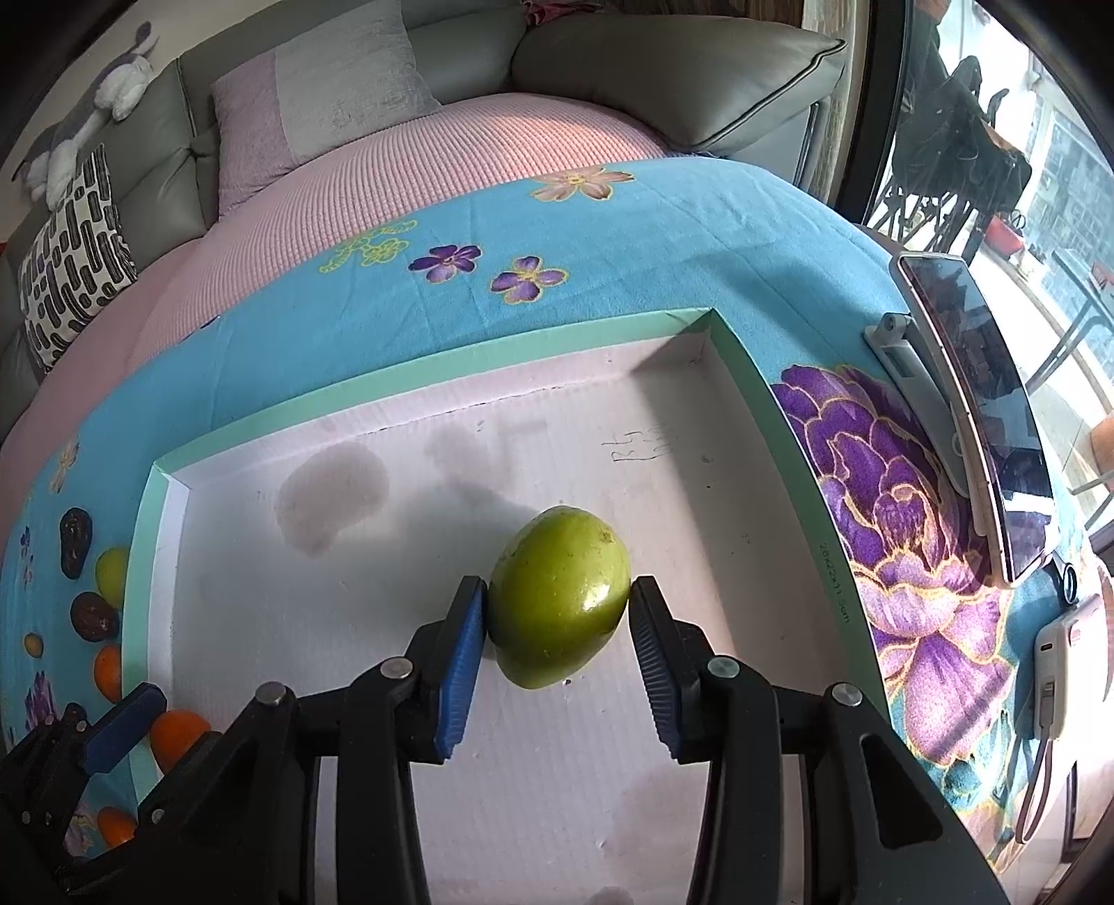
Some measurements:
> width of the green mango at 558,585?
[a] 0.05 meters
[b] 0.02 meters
[a] 0.05 meters
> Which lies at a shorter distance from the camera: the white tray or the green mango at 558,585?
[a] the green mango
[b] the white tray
[a] the green mango
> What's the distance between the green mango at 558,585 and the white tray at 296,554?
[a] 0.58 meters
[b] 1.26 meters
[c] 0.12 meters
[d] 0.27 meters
[c] 0.12 meters
